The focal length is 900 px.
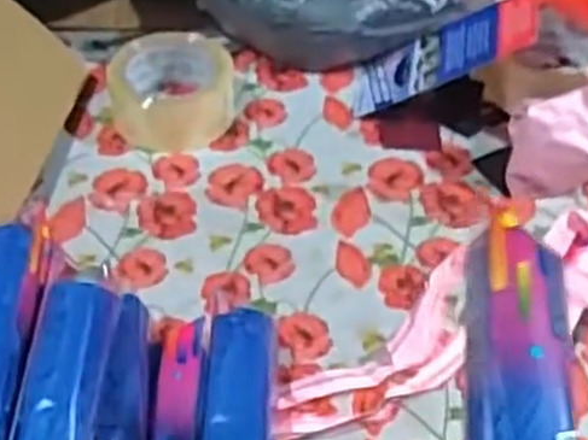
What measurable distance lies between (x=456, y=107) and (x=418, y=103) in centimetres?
3.3

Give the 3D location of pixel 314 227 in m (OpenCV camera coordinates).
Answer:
(0.015, 0.006, 0.712)

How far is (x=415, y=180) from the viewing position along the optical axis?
2.461 ft

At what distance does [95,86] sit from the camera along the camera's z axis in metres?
0.82

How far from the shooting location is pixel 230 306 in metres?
0.62

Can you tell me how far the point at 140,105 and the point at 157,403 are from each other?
0.32 meters

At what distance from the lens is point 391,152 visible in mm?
776

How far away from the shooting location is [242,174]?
2.458 ft

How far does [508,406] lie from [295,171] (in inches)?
16.55

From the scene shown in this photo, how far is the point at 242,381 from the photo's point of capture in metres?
0.57

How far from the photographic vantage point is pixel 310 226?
2.335 ft

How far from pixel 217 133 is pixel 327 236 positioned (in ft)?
0.47

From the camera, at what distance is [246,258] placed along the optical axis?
688 mm

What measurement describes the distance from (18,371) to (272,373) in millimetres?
173

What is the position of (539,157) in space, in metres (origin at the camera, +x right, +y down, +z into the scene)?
(0.188, -0.047, 0.720)

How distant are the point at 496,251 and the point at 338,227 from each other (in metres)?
0.32

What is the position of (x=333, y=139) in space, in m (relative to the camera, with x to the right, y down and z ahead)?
(0.033, -0.068, 0.781)

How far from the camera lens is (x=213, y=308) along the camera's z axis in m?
0.63

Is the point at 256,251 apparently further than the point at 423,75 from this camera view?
No
